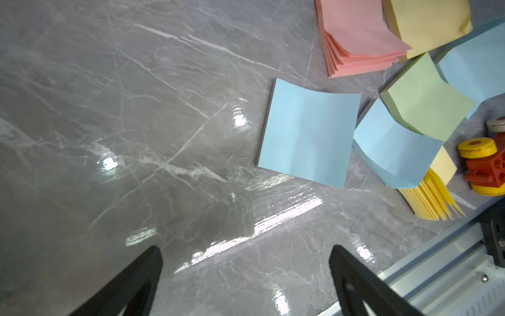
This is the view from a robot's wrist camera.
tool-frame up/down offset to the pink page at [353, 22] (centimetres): up: 12.0
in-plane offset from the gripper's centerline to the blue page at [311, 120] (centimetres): right: 6.0, up: 4.1
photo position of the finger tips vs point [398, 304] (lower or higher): higher
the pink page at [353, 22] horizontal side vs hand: right
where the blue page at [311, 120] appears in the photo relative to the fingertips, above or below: above
